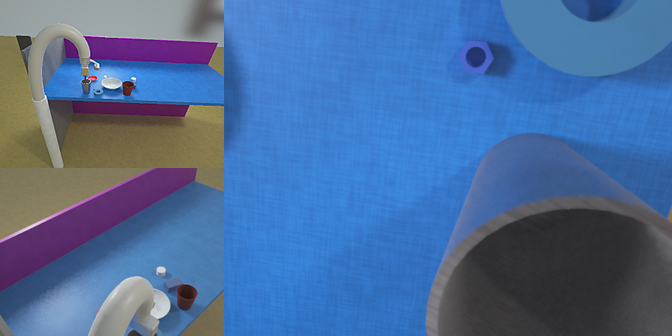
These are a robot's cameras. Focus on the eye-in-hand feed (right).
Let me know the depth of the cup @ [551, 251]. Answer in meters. 0.189
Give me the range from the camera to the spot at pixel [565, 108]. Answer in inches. 7.5
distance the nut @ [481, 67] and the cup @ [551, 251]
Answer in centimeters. 8.4
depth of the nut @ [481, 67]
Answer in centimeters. 18.0
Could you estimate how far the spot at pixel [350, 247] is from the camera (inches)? 8.7
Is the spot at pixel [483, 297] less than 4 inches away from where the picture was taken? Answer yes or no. no
